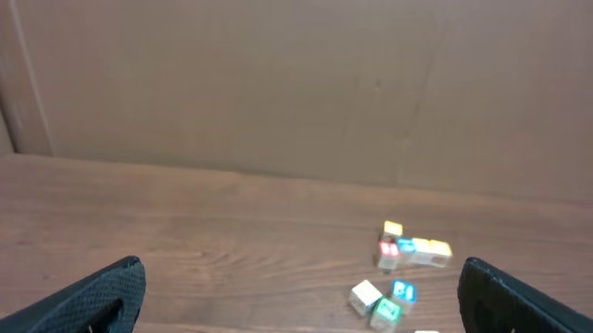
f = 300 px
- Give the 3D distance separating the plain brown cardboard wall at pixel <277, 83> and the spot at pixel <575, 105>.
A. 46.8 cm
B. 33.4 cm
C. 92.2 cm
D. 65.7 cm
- D. 65.7 cm
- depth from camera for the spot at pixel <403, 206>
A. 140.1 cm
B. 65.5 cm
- B. 65.5 cm
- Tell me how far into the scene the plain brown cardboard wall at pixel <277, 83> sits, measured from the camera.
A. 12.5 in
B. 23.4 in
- B. 23.4 in
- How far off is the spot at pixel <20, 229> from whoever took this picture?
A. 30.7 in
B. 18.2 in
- B. 18.2 in
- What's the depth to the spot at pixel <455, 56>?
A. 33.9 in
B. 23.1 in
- B. 23.1 in
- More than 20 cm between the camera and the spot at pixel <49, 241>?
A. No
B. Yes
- B. Yes
